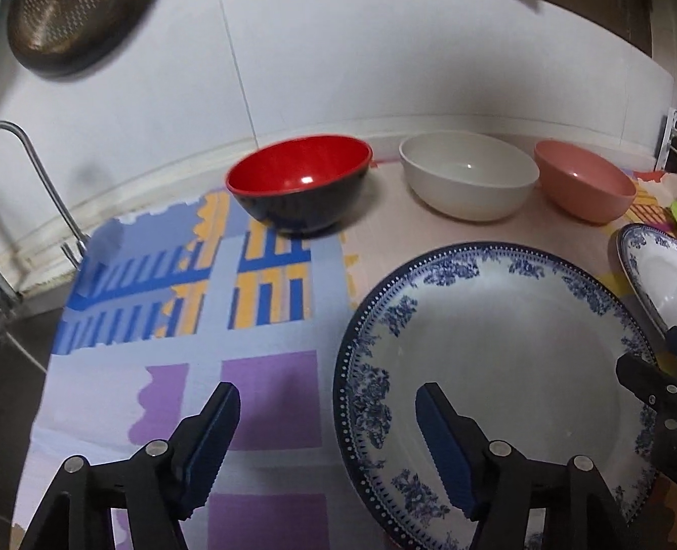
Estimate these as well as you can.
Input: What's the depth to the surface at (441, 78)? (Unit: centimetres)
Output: It's roughly 28.8 cm from the lens.
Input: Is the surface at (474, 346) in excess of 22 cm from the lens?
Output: no
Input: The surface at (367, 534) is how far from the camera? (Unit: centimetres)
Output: It's 10.1 cm away.
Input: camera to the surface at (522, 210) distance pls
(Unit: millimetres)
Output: Depth: 262 mm.
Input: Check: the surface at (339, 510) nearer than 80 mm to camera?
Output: no
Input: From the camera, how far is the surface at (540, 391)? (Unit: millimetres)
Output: It's about 137 mm away.
